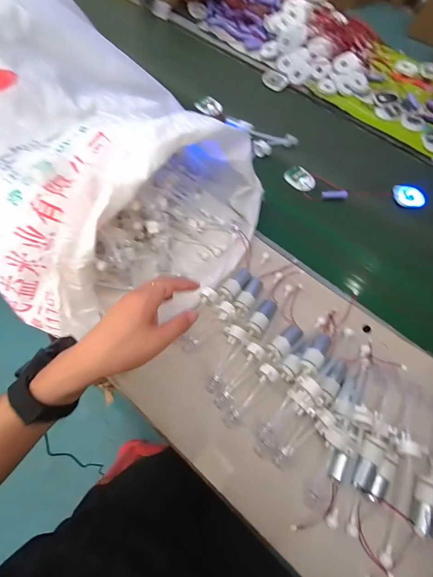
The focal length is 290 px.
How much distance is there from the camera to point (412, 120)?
69.1 cm

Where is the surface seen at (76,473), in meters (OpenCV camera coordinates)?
(-0.534, 0.705, 1.144)

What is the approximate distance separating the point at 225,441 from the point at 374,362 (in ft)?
0.793

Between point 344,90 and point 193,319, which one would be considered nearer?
point 193,319

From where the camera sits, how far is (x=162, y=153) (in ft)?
1.145

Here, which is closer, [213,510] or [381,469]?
[381,469]

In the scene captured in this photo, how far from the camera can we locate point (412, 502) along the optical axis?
14.77 inches

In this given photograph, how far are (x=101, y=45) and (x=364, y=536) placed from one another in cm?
77.7

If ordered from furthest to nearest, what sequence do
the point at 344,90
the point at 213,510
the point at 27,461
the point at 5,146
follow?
the point at 27,461, the point at 344,90, the point at 213,510, the point at 5,146

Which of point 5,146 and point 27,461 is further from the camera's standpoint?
point 27,461

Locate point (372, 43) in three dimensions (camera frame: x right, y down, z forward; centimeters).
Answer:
(43.5, -68.3, 80.3)

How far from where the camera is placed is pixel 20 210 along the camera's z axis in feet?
1.174

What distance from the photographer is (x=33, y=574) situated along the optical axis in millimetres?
361

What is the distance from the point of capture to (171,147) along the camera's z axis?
35.3 cm

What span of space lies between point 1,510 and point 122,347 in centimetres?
118.2

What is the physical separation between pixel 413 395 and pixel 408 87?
75.1 cm

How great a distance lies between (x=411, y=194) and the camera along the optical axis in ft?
1.960

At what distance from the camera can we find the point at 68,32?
1.400ft

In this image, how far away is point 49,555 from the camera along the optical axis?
0.386 metres

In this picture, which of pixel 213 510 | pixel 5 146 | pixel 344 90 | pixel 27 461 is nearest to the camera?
pixel 5 146

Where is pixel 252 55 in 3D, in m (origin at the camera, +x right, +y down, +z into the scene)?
(0.096, -0.630, 0.774)

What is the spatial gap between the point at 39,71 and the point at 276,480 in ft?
2.137

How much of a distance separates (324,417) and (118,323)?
0.286 m
